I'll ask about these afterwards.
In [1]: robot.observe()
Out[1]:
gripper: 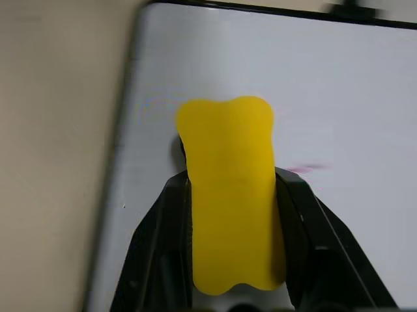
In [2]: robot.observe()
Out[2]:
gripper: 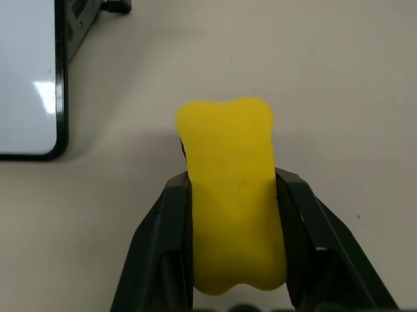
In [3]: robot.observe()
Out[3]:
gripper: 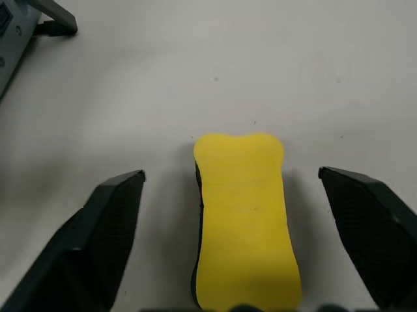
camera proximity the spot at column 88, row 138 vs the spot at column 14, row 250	the spot at column 14, row 250
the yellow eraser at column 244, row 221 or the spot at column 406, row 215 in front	the spot at column 406, row 215
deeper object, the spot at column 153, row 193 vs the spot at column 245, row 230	the spot at column 153, row 193
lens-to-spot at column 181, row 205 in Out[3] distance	0.12 meters
